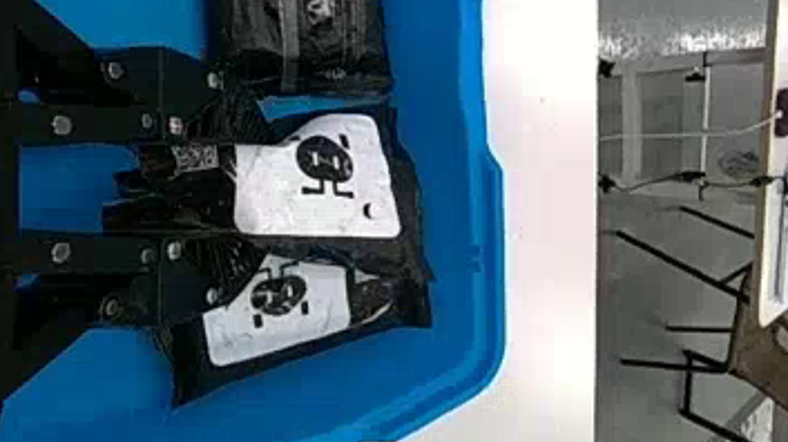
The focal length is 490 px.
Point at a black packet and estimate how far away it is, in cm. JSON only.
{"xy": [298, 23], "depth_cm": 21.7}
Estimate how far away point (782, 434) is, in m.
3.245
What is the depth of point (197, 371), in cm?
21.3
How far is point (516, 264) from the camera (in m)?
0.365
